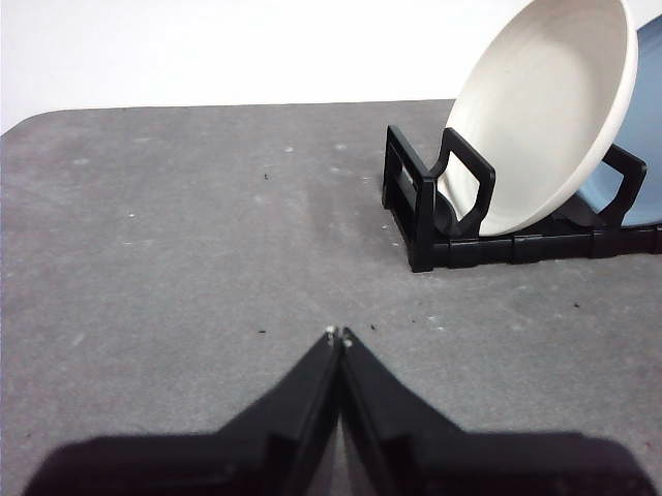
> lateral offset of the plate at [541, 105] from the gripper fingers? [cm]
That's 15.9 cm to the right.
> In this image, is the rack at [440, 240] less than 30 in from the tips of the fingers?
yes
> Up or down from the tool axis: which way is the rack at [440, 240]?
Move the gripper down.
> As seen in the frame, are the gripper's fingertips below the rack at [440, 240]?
Yes.
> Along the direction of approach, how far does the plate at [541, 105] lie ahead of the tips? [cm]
About 28.5 cm along the axis.
